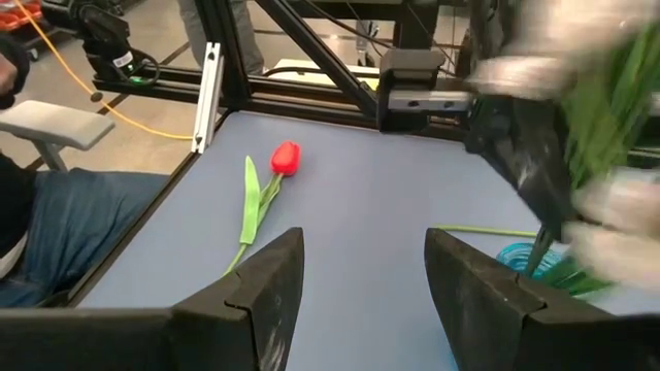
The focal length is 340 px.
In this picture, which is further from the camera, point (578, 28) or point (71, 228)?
point (71, 228)

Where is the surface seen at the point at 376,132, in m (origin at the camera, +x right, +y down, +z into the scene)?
(0.059, -0.077, 0.471)

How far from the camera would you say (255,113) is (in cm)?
51.2

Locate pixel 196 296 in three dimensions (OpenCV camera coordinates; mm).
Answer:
(-26, 21, 63)

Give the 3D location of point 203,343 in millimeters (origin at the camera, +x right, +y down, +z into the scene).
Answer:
(-16, 20, 41)

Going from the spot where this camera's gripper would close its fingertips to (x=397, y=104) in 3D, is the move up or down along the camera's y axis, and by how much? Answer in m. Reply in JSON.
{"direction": "up", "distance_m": 0.066}

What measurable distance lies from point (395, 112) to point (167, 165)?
1626 millimetres

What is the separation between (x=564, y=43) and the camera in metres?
0.13

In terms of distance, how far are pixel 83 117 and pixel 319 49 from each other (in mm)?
609

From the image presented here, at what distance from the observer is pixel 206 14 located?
418 millimetres

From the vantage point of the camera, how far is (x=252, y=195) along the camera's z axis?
36.6 cm

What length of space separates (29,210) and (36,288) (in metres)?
0.15

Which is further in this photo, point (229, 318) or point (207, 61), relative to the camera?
point (207, 61)

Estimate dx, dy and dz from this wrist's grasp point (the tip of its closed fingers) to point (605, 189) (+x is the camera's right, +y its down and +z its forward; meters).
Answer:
(0.103, -0.018, 0.028)

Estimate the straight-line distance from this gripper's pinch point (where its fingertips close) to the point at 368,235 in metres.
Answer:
0.25

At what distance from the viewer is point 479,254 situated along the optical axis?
0.08 metres

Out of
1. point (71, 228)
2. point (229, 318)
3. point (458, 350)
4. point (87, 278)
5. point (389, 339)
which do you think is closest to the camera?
point (229, 318)

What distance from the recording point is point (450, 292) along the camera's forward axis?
85 mm

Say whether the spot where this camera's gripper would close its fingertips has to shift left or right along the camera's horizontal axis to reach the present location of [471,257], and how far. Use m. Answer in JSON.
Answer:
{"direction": "right", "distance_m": 0.023}

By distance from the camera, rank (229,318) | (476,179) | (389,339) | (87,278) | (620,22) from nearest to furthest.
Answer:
1. (229,318)
2. (620,22)
3. (389,339)
4. (87,278)
5. (476,179)

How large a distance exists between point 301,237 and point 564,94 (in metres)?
0.13

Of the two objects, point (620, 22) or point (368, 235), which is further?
point (368, 235)

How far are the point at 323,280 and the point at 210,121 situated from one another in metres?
0.28

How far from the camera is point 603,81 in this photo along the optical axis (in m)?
0.13

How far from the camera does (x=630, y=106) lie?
129 millimetres

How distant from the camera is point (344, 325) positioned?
0.958 ft

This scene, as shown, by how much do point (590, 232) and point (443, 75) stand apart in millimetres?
111
